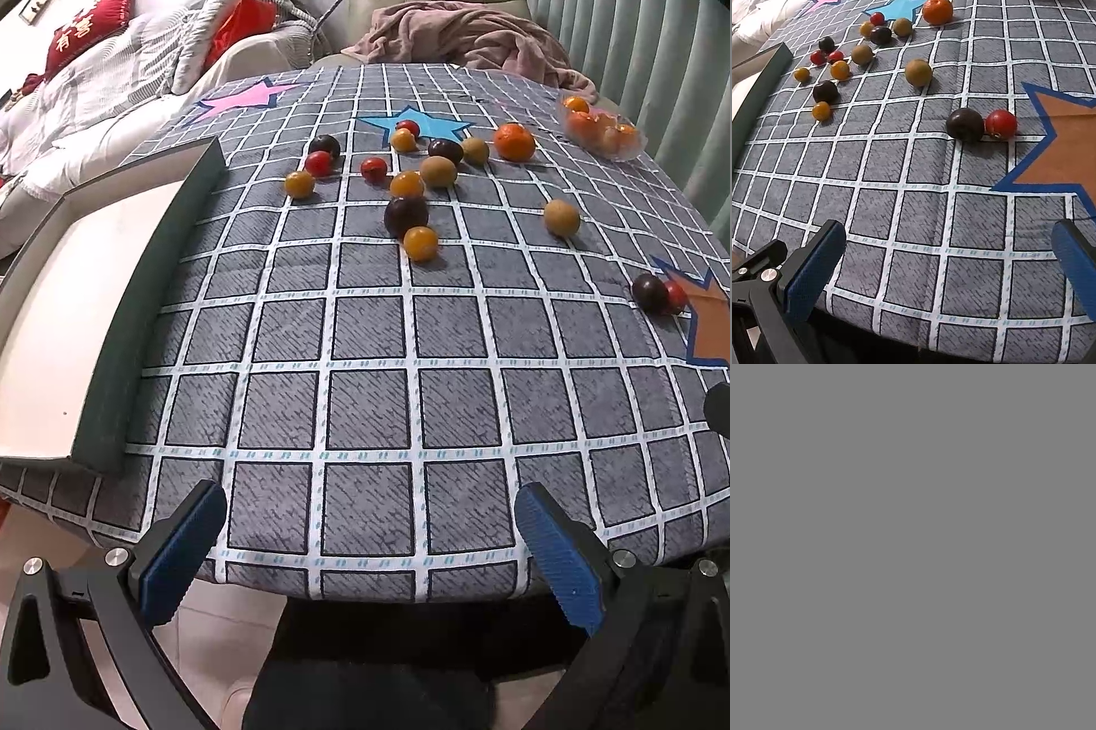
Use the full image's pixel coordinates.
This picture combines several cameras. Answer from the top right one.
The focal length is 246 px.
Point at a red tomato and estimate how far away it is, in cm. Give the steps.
Pixel: (1000, 124)
Opposite edges: (984, 119), (1016, 128)
Size in the image = √((1016 − 984)² + (128 − 119)²) = 33 px
Actual size ≈ 2.4 cm
Distance = focal length × actual size ÷ size in the image = 246 × 2.4 ÷ 33 = 17.9 cm
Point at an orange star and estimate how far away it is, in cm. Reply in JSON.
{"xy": [1093, 155], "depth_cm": 15.8}
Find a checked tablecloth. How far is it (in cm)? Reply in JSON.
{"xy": [953, 239], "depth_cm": 14.9}
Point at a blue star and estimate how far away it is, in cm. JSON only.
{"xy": [896, 7], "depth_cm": 33.9}
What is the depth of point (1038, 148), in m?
0.17
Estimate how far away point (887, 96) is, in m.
0.23
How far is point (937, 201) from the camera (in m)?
0.17
